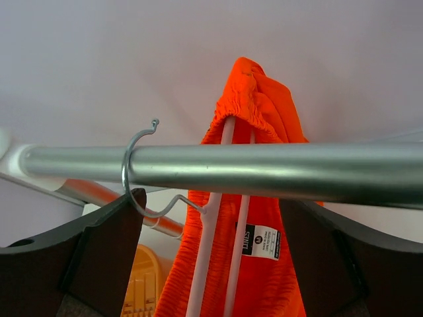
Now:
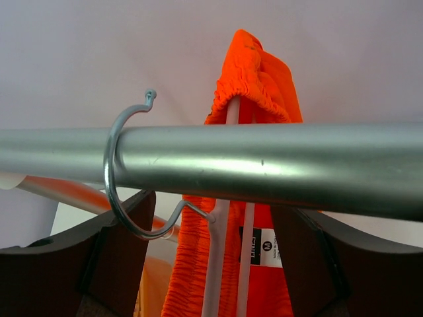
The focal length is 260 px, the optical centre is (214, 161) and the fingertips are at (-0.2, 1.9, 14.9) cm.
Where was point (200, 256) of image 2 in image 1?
[199, 243]
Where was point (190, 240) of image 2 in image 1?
[192, 230]
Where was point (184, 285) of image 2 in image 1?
[185, 265]
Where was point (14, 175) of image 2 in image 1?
[56, 178]
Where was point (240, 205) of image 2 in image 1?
[236, 204]
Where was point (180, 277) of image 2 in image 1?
[182, 259]
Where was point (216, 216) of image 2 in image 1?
[207, 210]
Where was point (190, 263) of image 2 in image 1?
[191, 248]
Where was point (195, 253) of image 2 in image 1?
[196, 241]
